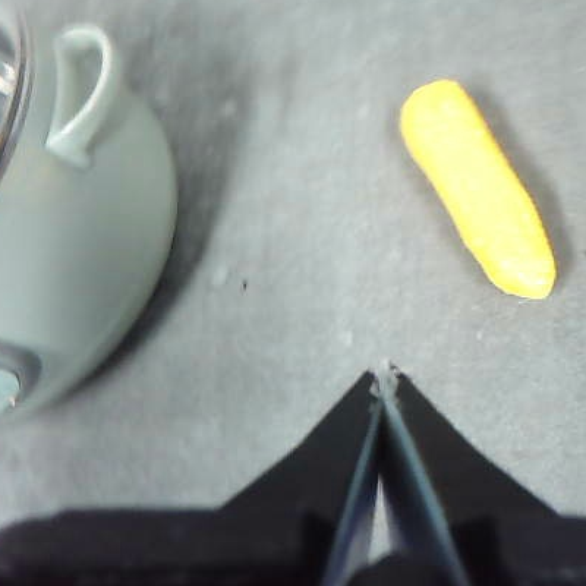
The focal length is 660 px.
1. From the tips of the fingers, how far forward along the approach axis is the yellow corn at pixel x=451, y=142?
22.0cm forward.
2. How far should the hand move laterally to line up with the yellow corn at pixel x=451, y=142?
Something like 3.2cm to the right.
